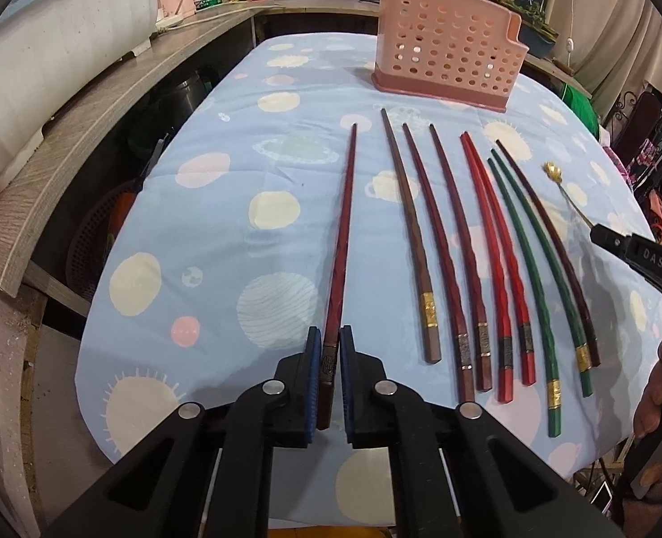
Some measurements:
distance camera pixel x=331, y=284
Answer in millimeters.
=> Pixel x=331, y=284 sits about 156 millimeters away.
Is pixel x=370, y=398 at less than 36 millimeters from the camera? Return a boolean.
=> False
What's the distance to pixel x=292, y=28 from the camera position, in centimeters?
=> I'd estimate 58.5 centimeters.
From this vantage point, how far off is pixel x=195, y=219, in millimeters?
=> About 177 millimeters.
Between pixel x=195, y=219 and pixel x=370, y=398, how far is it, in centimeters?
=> My estimate is 16.6 centimeters.
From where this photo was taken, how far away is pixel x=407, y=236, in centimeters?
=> It's 17.4 centimeters away.
